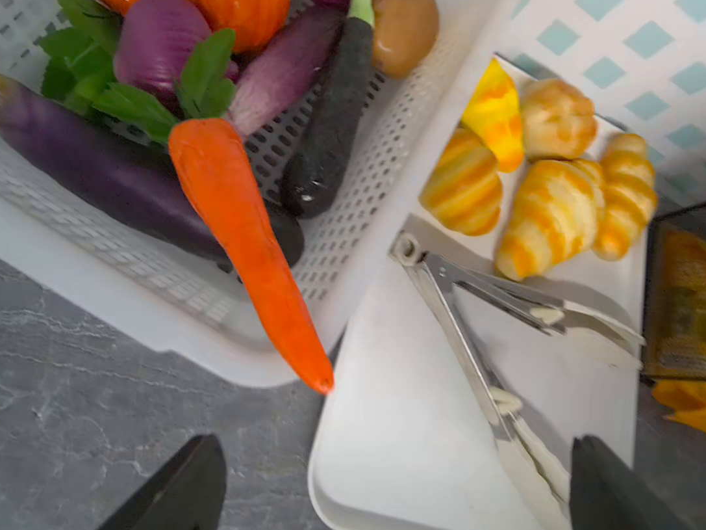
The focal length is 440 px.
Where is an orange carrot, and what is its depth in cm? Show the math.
Pixel: (206, 142)
Edge pixels: (194, 119), (293, 369)
Size in the image = sqrt((293 - 194)**2 + (369 - 119)**2) = 269 px
Physical size ~ 12.6 cm
Depth = focal length * physical size / size in the image = 440 * 12.6 / 269 = 20.6 cm
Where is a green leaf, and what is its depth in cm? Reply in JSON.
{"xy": [93, 17], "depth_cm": 25.6}
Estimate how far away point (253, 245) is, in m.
0.199
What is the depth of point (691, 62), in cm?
39.6
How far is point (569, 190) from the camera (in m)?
0.366
